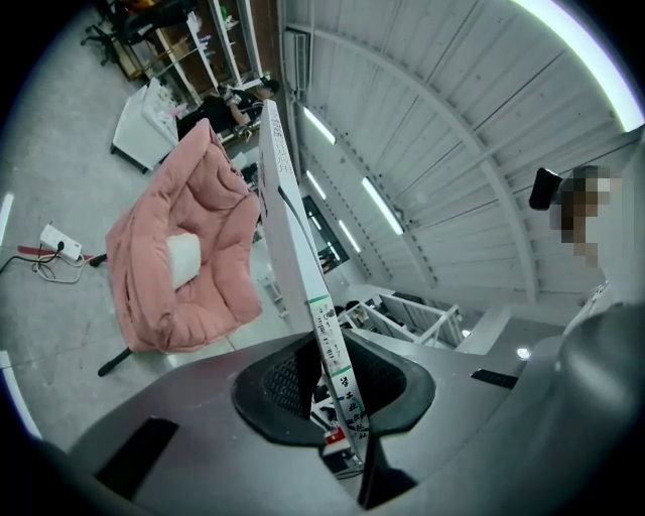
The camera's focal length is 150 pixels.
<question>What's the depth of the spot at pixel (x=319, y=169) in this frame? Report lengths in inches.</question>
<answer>172.6</answer>
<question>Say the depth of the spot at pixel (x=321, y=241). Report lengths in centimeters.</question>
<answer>497.1</answer>
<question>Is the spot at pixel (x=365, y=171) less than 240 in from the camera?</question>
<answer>Yes.</answer>
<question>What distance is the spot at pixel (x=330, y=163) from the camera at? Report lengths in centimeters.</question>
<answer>365.6</answer>
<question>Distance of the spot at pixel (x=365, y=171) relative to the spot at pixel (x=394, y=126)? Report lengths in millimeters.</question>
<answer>1071</answer>
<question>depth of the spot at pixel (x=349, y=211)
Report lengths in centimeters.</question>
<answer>427.7</answer>
